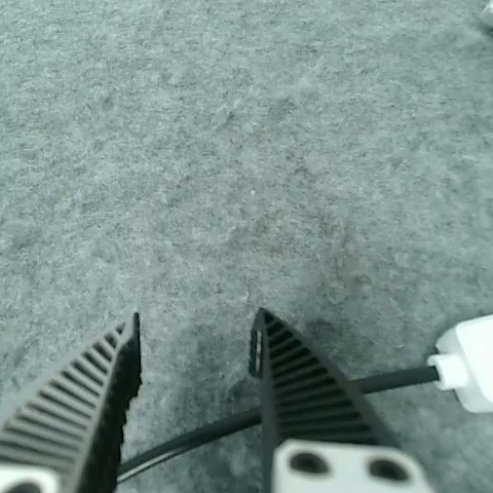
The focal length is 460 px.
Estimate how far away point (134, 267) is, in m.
0.205
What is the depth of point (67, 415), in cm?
8.9
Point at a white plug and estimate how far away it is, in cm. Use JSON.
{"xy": [477, 362], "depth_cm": 15.0}
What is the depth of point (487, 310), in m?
0.183
